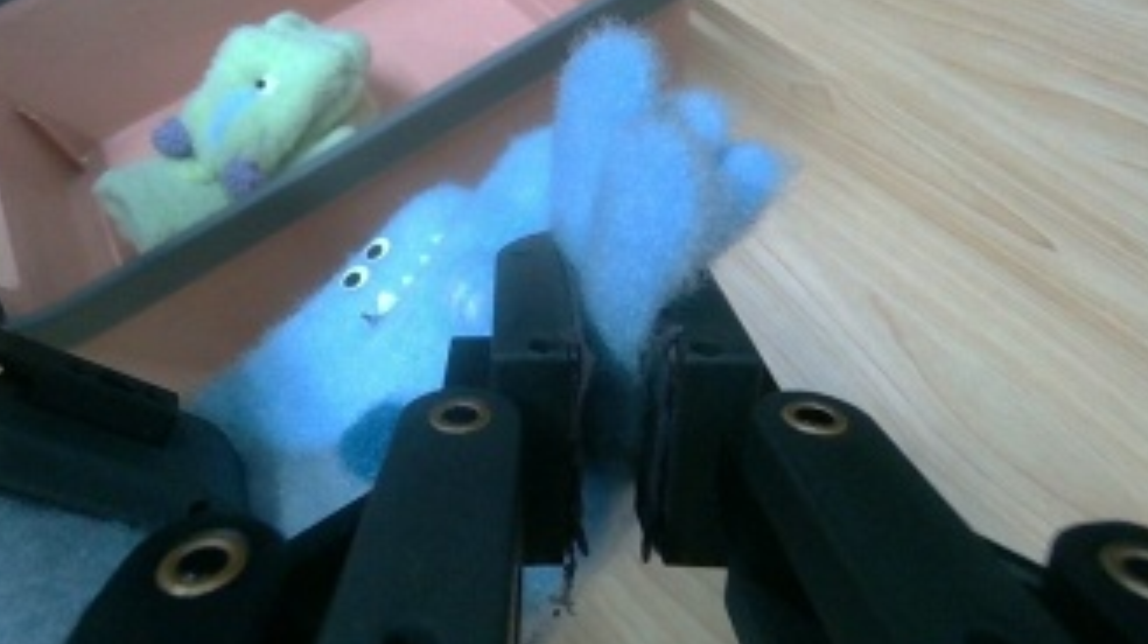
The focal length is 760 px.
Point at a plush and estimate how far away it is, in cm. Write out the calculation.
Position in the image: (278, 99)
Endpoints: (99, 194), (366, 40)
Apparent span = sqrt((366 - 99)**2 + (194 - 40)**2) = 308 px
True span ~ 11.5 cm
Depth = focal length * true span / apparent span = 760 * 11.5 / 308 = 28.4 cm
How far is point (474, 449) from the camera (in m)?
0.065
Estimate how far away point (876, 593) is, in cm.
4.9
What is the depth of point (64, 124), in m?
0.348
